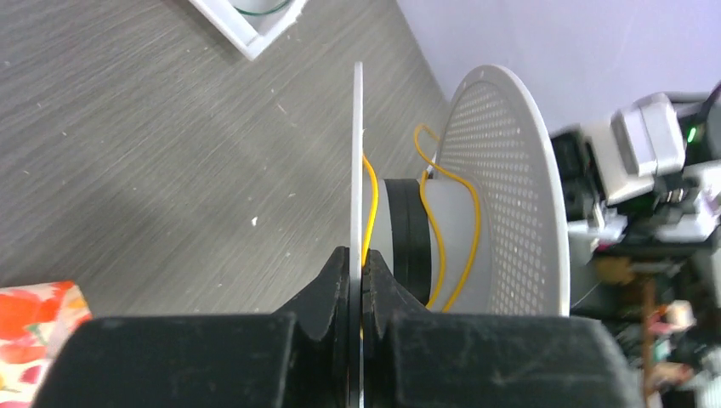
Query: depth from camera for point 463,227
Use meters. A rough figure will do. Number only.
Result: 0.17
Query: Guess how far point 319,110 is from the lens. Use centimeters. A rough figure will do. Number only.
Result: 53
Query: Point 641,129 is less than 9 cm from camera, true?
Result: nope
